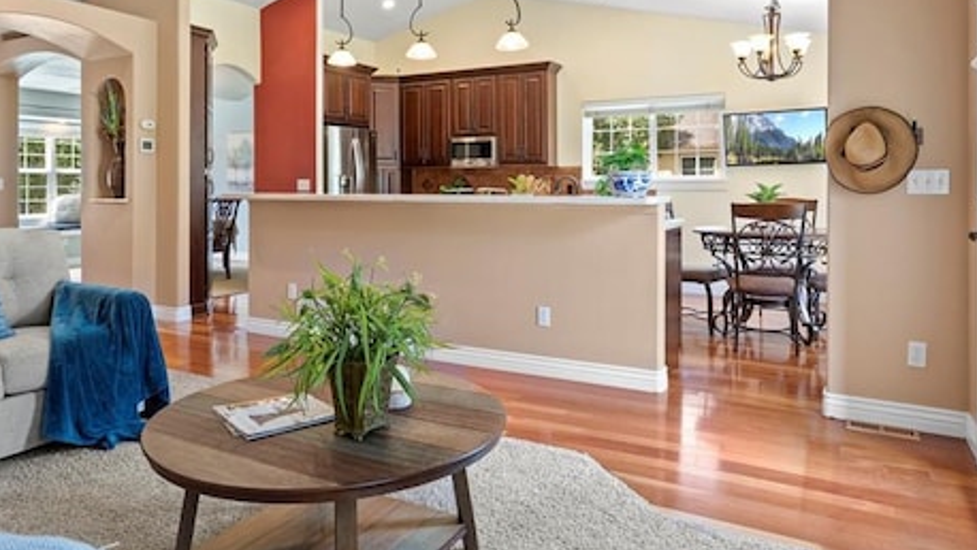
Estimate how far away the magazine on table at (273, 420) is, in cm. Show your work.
Edges: (224, 424), (333, 408)
True span ≈ 31.7 cm
Span in the image = √((333 − 224)² + (424 − 408)²) = 110 px
Focal length ≈ 700 px
Distance = focal length × true span / span in the image = 700 × 31.7 / 110 = 201.7 cm
